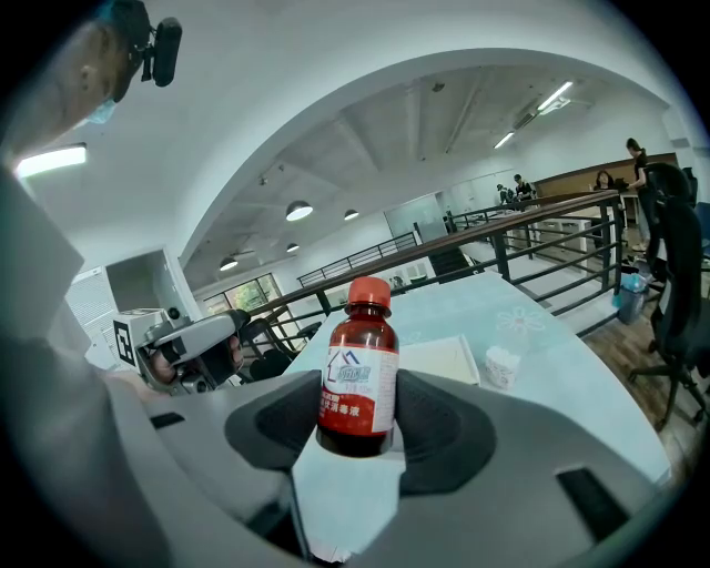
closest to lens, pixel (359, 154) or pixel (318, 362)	Pixel (318, 362)
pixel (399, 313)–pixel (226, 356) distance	0.73 m
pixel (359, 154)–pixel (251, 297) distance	6.49 m
